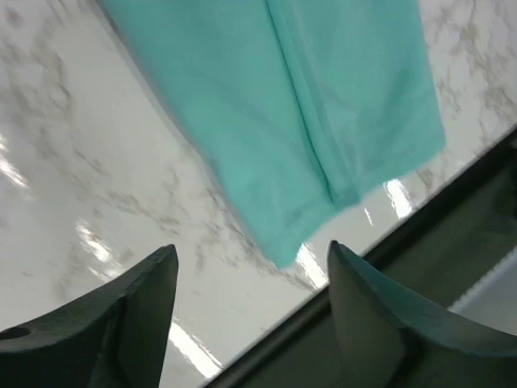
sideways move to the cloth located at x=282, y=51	Right 2.1 centimeters.
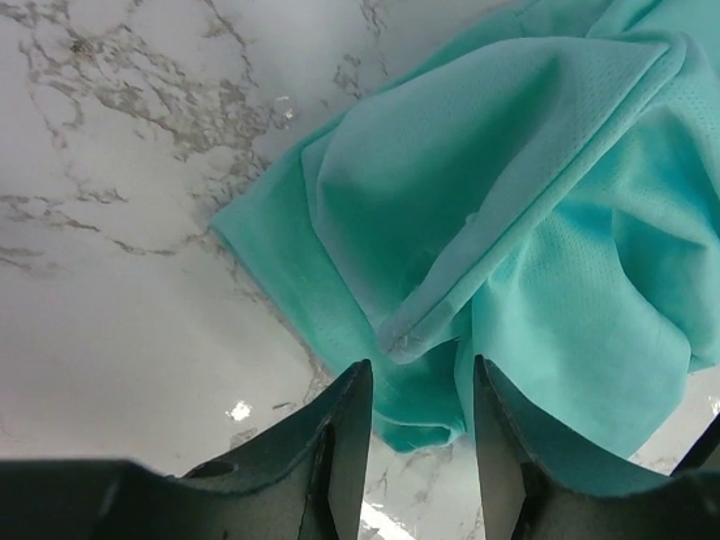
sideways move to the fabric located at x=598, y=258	Right 5.7 centimeters.
